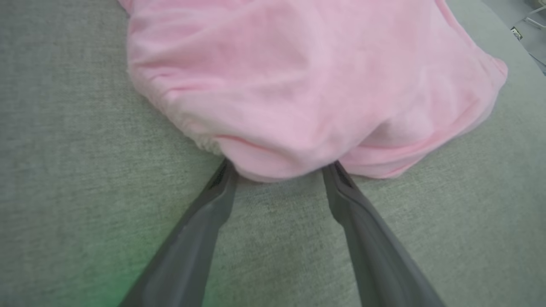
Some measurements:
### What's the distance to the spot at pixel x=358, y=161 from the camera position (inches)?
Looks like 4.0 in.

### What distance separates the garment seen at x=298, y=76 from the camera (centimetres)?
It's about 7.9 cm away.

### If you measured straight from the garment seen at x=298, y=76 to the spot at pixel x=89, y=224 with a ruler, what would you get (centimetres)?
approx 9.4 cm

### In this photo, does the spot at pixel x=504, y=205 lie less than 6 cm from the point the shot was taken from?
no

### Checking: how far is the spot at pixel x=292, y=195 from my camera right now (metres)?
The spot at pixel x=292, y=195 sits about 0.098 m away.

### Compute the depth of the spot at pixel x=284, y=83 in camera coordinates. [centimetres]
It's about 7.8 cm away.

